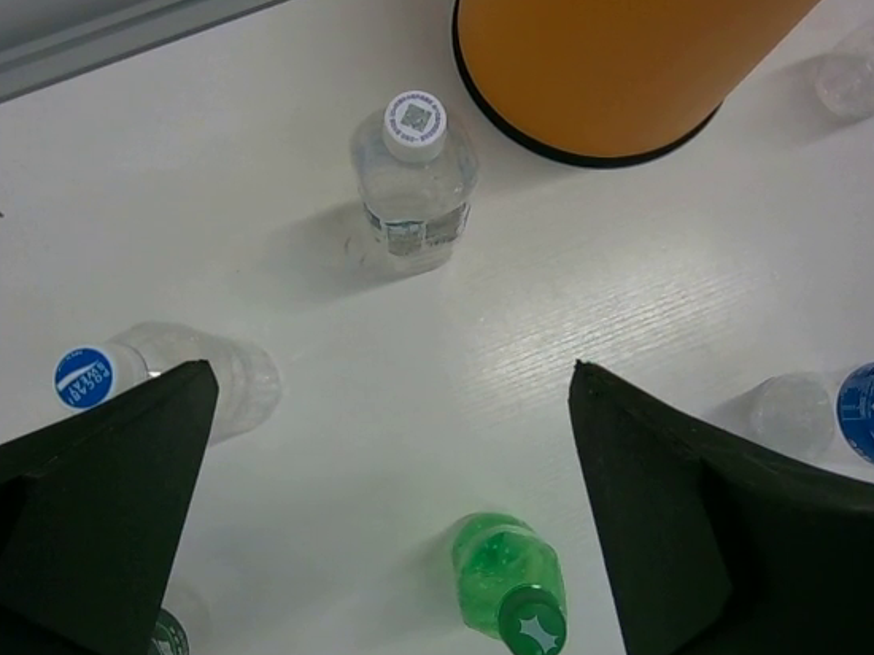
From the green bottle, is the white plastic cap seen at [417, 115] down or up in the frame?
up
The white plastic cap seen at [417, 115] narrower than 5.1 cm?
Yes.
